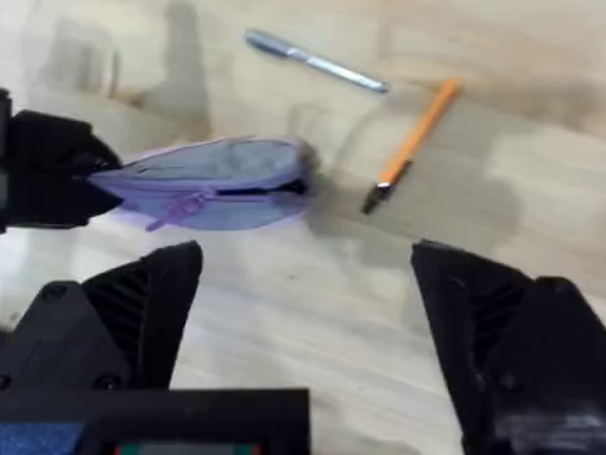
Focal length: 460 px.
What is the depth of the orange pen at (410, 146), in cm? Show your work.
Real size ≈ 14.5 cm
Endpoints: (366, 213), (456, 78)
Size in the image = √((456 − 366)² + (213 − 78)²) = 162 px
Distance from the camera = focal length × real size / size in the image = 460 × 14.5 / 162 = 41.2 cm
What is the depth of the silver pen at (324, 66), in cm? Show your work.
Real size ≈ 13.8 cm
Endpoints: (247, 34), (384, 92)
Size in the image = √((384 − 247)² + (92 − 34)²) = 149 px
Distance from the camera = focal length × real size / size in the image = 460 × 13.8 / 149 = 42.6 cm
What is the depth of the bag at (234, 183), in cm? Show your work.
Real size ≈ 18.1 cm
Endpoints: (97, 185), (311, 182)
Size in the image = √((311 − 97)² + (185 − 182)²) = 214 px
Distance from the camera = focal length × real size / size in the image = 460 × 18.1 / 214 = 38.9 cm
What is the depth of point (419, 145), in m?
0.432
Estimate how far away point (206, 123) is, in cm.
46.2
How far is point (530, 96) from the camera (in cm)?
40.7
